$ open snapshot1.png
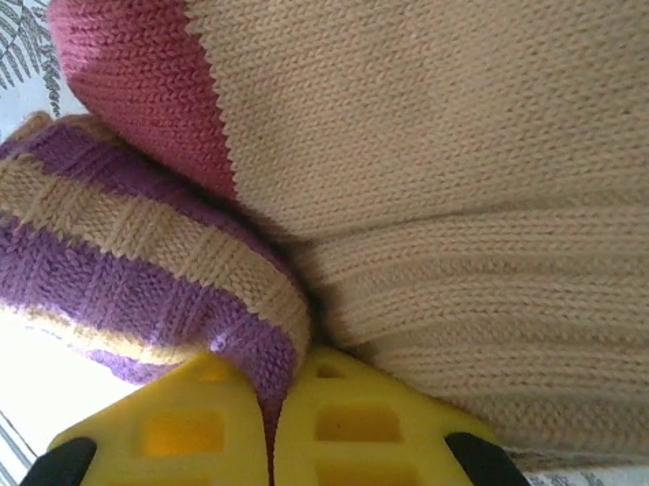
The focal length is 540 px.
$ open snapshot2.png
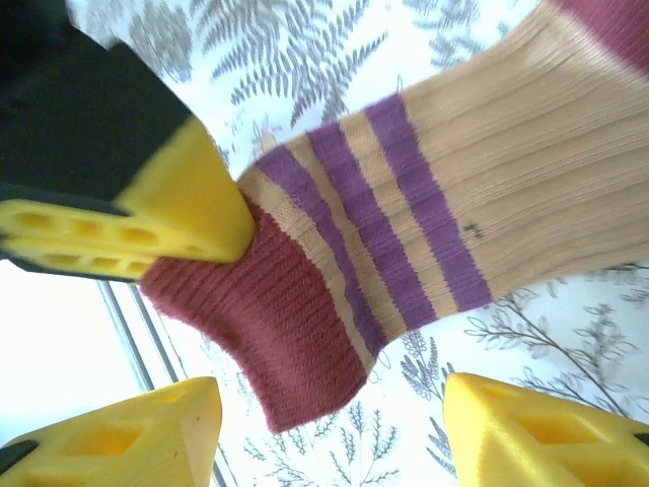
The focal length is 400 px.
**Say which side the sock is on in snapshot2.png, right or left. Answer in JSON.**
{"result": "right"}

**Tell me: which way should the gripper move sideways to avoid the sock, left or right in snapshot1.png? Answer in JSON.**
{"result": "right"}

